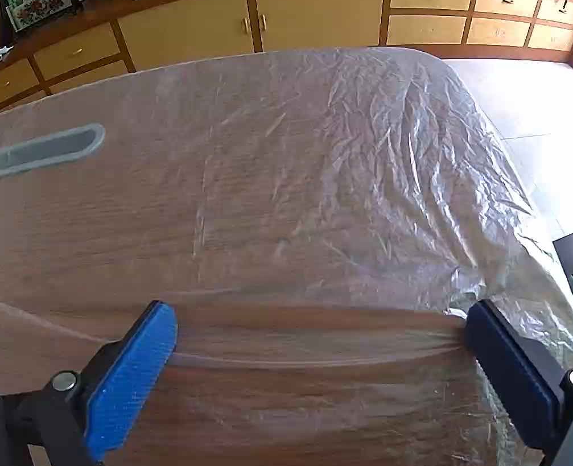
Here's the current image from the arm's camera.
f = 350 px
Pick the farther one: the plastic sheet @ column 313, row 334 or the spot at column 122, row 104. The spot at column 122, row 104.
Let me know the depth of the spot at column 104, row 103. About 19.2 centimeters.
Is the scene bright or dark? Fairly bright, with shiny reflections
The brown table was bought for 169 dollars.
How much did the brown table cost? The brown table cost 169 dollars.
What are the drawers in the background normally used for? They are normally used for storing things.
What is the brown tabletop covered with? The brown tabletop is under a clear, wrinkled plastic covering.
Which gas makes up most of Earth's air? Nitrogen makes up most of Earth's air.
